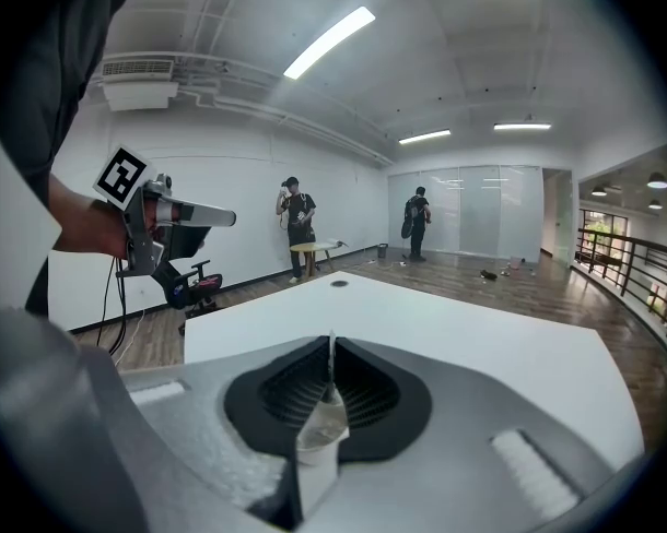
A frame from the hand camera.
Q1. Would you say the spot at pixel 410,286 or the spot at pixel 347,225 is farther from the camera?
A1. Looks like the spot at pixel 347,225.

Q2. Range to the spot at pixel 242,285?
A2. Close to 2.45 m.

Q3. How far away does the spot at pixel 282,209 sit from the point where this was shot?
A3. It's 2.31 m away.

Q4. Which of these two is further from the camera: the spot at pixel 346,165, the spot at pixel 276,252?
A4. The spot at pixel 346,165 is farther.

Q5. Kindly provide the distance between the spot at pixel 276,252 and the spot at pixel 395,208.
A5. roughly 3.75 m

